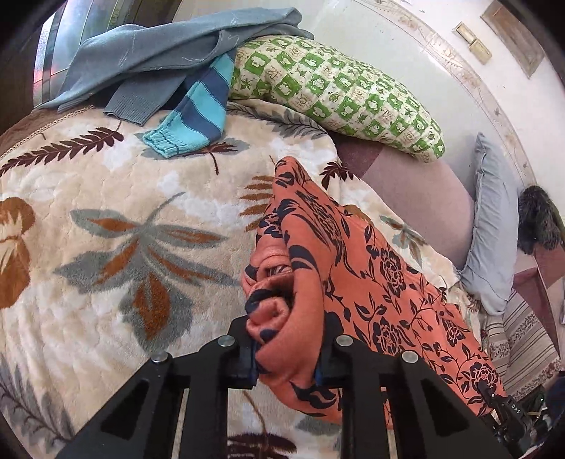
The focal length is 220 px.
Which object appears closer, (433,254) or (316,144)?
(316,144)

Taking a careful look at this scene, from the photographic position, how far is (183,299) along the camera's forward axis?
0.154 metres

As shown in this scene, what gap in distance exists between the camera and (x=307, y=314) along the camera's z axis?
77 millimetres

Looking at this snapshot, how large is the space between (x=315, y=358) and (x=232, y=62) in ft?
1.379

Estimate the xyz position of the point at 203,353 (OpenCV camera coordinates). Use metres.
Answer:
(-0.030, 0.046, 0.068)

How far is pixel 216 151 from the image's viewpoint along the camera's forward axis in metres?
0.278

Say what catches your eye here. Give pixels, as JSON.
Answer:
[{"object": "orange floral garment", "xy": [354, 276]}]

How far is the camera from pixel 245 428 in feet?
0.357

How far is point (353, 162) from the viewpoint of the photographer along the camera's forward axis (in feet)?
1.636

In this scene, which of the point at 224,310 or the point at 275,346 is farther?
the point at 224,310

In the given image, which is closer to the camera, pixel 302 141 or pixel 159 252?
pixel 159 252

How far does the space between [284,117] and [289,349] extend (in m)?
0.405

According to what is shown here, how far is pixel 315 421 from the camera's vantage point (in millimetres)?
136

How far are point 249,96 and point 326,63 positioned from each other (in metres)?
0.173

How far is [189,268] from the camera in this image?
6.83 inches

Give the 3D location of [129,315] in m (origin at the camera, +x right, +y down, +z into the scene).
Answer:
(-0.110, 0.060, 0.119)

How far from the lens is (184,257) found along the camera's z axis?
176 mm

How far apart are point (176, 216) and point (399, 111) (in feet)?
1.484
